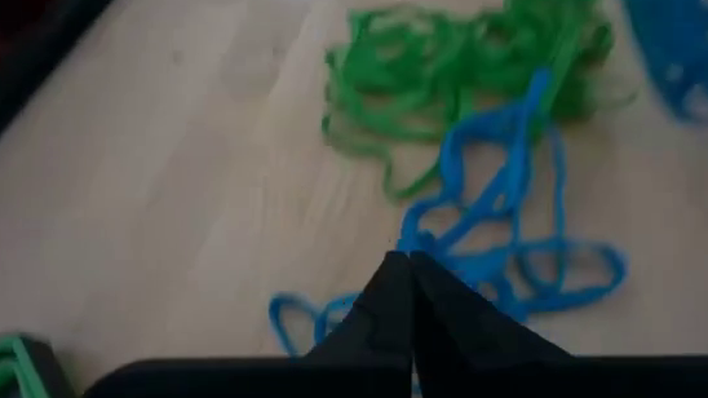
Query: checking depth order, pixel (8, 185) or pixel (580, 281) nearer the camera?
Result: pixel (580, 281)
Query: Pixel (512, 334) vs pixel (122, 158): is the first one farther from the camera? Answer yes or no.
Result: no
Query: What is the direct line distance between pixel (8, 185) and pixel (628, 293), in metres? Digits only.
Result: 0.306
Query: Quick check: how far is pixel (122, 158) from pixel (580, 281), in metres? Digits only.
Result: 0.229
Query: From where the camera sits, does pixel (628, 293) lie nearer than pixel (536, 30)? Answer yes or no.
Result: yes
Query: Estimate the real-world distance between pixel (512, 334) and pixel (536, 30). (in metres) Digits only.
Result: 0.178
